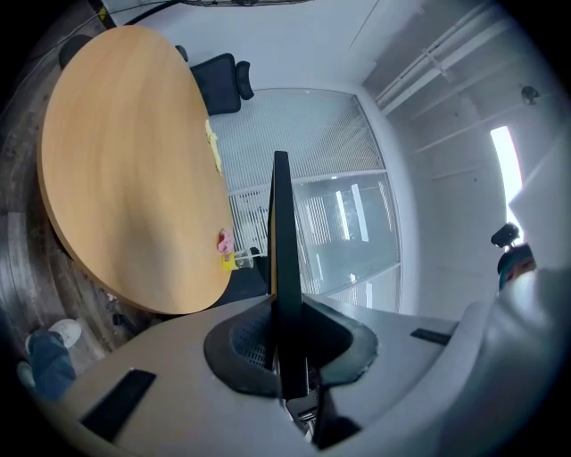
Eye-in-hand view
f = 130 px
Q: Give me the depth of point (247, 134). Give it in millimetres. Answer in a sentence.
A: The distance between the lens and point (247, 134) is 1021 millimetres.
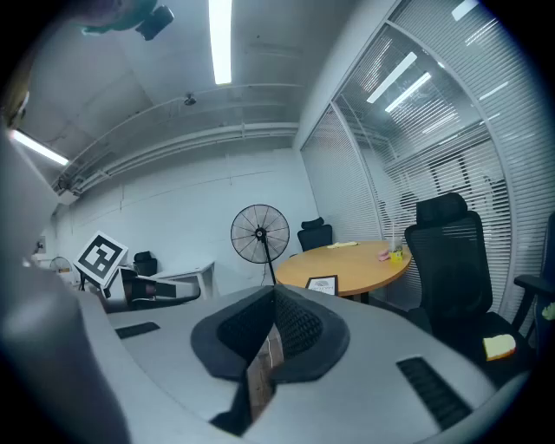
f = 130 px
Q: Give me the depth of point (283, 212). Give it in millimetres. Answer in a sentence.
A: The distance between the lens and point (283, 212) is 2321 millimetres.
